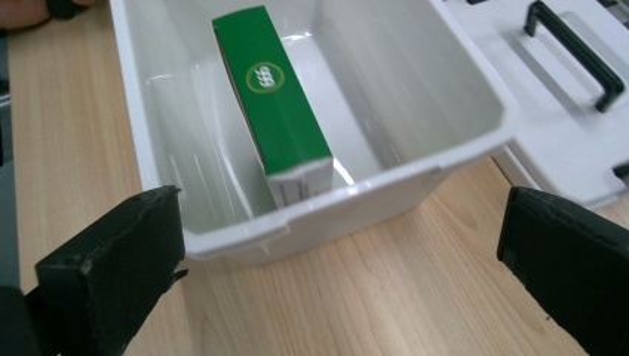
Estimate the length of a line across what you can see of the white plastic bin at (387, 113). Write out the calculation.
Actual size ≈ 18.1 cm
Edge pixels: (132, 132), (511, 132)
Size in pixels = 511 − 132 = 379 px
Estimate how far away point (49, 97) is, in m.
0.316
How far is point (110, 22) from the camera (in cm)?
35.4
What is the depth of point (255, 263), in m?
0.232
